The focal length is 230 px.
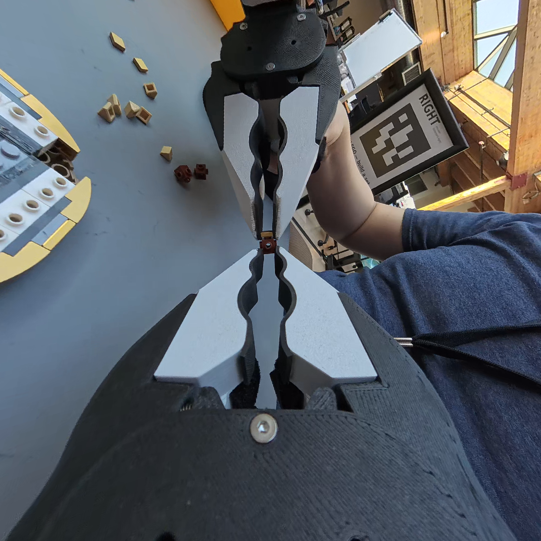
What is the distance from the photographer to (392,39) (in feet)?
7.316

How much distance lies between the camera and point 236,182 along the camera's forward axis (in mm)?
148

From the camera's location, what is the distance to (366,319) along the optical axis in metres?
0.083

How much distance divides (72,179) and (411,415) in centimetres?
16.3

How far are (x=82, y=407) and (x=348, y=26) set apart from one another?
24.134ft

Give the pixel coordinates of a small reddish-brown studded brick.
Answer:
(267,246)

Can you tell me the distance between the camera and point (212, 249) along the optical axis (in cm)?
18.8

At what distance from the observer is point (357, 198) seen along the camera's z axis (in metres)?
0.326

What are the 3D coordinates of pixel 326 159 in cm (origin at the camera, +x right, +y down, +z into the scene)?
(7.1, -13.9, 28.5)

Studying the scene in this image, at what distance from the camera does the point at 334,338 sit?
0.075 meters

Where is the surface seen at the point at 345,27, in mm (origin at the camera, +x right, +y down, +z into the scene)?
(1624, -5302, 4946)

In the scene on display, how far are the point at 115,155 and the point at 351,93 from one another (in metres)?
2.955

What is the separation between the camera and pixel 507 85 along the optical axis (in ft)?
15.257

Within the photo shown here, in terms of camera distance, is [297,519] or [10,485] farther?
[10,485]

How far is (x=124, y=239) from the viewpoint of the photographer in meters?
0.131

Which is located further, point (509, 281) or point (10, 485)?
point (509, 281)

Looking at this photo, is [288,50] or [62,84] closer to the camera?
[62,84]

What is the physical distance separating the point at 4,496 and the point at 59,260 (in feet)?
0.275
